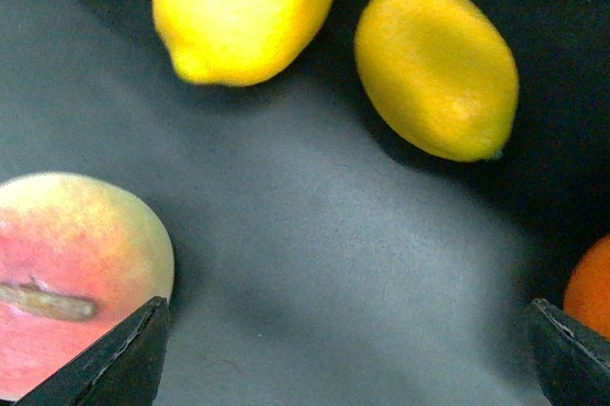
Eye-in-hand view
[request] After going 4.5 centimetres forward, am I still short of the lemon at pixel (437, 69)? (Y/N)
[reply] Y
[request] By how much should the gripper move forward to bring its tips level with the peach at pixel (64, 252)? Tell me briefly.
[reply] Close to 4 centimetres.
[request] pointing at the lemon at pixel (437, 69): required horizontal and vertical move
Tell me briefly.
[reply] Correction is 4 centimetres to the right and 4 centimetres up.
[request] Should the TCP slide left or right to align with the peach at pixel (64, 252)? Tell me briefly.
[reply] It's left for the peach at pixel (64, 252).
